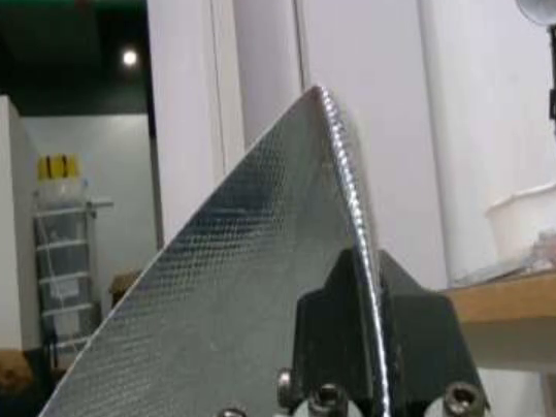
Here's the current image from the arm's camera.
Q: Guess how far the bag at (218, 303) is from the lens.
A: 6.9 in.
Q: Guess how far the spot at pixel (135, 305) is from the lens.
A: 7.1 in.
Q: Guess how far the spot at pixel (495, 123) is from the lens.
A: 50.7 in.
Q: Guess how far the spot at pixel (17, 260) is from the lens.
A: 125.5 in.
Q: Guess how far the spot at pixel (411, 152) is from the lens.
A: 59.2 in.
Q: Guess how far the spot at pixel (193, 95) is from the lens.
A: 52.0 in.
